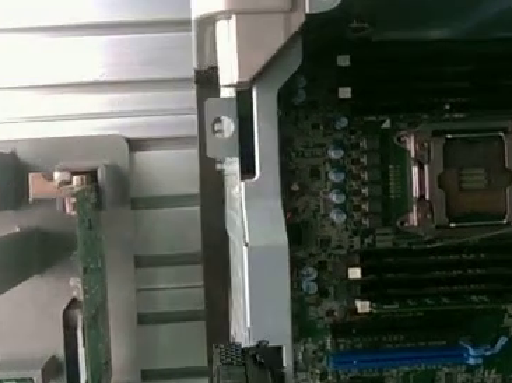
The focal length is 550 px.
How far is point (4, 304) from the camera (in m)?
0.371
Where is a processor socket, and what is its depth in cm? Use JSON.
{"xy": [473, 167], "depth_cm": 36.2}
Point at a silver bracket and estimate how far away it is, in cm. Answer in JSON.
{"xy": [221, 113], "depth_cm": 22.4}
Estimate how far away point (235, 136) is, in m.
0.224
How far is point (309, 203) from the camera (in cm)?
36.0
